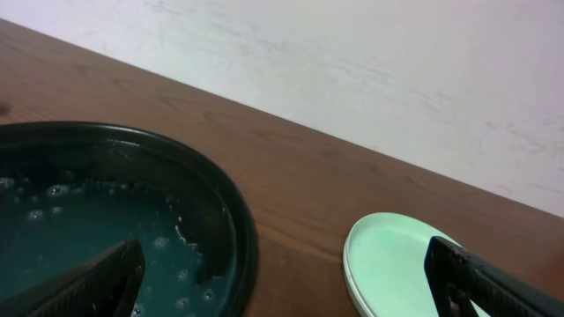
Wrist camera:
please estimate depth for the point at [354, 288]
That's 28.4 cm.

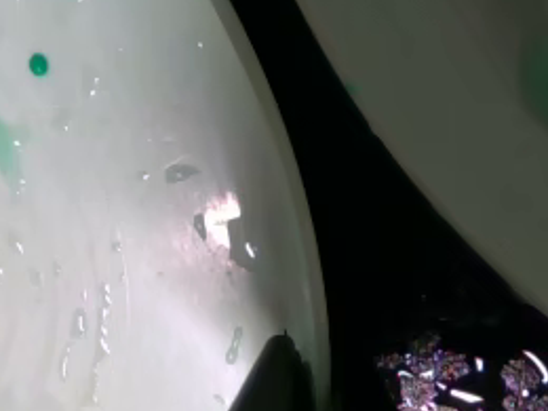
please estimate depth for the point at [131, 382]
That's 10.3 cm.

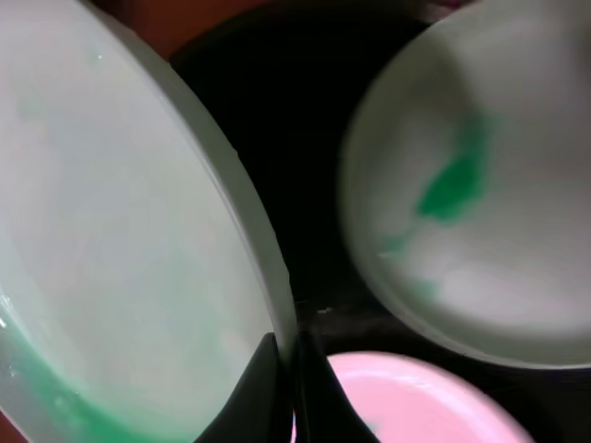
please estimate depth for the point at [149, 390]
That's 13.2 cm.

